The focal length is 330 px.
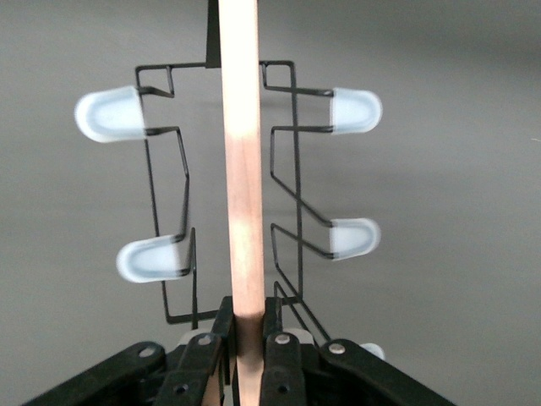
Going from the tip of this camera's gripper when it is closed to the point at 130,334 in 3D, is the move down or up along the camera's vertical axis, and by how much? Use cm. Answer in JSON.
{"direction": "down", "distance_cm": 14.2}

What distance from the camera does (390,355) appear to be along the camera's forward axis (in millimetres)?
567

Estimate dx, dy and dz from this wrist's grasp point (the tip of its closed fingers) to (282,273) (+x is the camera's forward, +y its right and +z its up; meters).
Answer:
(0.336, 0.025, -0.040)

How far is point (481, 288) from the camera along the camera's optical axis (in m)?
0.54

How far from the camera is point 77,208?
1.498 ft

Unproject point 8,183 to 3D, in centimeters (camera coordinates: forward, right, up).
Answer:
(44.1, -35.9, 3.1)

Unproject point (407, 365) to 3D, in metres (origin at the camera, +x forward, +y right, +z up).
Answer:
(0.576, 0.239, -0.282)

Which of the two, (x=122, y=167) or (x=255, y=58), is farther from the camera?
(x=122, y=167)

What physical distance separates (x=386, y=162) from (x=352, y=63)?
0.473 ft

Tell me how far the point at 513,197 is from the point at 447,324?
0.23 metres

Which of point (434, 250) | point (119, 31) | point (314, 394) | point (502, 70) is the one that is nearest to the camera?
point (314, 394)

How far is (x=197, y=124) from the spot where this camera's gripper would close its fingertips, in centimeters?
33.2

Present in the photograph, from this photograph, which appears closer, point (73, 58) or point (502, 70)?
point (73, 58)

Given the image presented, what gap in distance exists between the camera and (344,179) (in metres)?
0.47

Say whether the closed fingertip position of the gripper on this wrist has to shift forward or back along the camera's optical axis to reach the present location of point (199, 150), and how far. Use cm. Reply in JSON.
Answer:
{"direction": "forward", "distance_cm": 28.0}

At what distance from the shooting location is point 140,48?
1.324 ft

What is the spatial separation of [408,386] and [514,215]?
535 mm

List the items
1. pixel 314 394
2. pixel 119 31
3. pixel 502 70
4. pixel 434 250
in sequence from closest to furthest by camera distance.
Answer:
pixel 314 394 → pixel 119 31 → pixel 502 70 → pixel 434 250

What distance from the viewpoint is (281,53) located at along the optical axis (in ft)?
1.36

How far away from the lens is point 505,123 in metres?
0.46

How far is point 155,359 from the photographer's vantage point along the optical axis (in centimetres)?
10.8

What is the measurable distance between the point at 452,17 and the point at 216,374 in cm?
49.5

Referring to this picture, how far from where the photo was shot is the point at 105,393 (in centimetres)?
9.3

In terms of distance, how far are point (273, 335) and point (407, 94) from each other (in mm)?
417

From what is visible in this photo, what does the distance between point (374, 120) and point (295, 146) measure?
0.30 meters

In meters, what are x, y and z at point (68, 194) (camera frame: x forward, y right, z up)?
(0.451, -0.283, 0.016)

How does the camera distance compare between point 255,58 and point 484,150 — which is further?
point 484,150
